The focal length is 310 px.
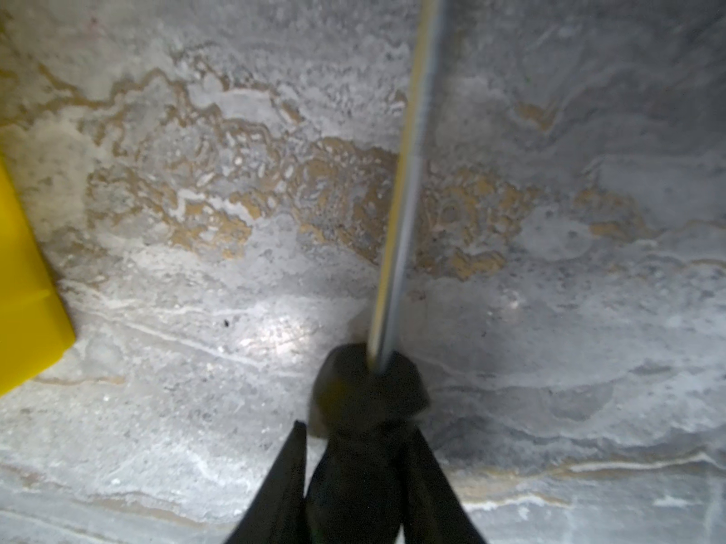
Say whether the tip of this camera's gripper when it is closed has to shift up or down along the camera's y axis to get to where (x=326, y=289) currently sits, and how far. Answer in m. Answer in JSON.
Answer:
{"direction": "up", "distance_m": 0.044}

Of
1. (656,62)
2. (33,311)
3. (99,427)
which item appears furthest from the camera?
(99,427)

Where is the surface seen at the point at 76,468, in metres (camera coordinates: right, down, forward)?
(-0.113, 0.072, 0.119)

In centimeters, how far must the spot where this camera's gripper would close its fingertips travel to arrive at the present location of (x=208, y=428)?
5.2

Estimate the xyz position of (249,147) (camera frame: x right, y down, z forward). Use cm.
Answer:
(-2.9, -3.0, 7.8)

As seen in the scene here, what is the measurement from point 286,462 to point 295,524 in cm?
1.2

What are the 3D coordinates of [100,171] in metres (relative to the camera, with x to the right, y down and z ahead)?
(-0.074, -0.027, 0.084)

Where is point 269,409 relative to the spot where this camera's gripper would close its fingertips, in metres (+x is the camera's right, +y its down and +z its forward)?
(-0.028, -0.006, 0.005)

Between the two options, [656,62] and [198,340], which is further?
[198,340]

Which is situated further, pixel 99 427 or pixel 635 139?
pixel 99 427

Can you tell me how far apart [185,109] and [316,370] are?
0.076 meters

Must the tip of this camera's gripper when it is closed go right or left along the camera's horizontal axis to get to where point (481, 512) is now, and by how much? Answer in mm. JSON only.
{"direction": "right", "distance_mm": 42}

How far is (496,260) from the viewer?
7.9 cm

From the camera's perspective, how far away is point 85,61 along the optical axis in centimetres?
7.6

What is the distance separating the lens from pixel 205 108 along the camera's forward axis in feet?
0.250

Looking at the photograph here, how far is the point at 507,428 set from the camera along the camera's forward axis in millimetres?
93

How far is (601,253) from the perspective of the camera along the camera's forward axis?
0.249 feet

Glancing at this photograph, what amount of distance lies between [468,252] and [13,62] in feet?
0.422

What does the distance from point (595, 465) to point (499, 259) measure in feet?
0.224

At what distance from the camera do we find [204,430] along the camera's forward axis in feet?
0.348

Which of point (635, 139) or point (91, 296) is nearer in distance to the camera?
point (635, 139)

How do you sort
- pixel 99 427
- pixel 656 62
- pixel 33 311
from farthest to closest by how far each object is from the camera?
1. pixel 99 427
2. pixel 33 311
3. pixel 656 62

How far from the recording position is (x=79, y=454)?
4.60 inches

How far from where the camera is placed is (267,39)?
0.070 metres

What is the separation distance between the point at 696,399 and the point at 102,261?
6.81 inches

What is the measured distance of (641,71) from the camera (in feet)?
0.213

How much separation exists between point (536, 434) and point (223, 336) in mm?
99
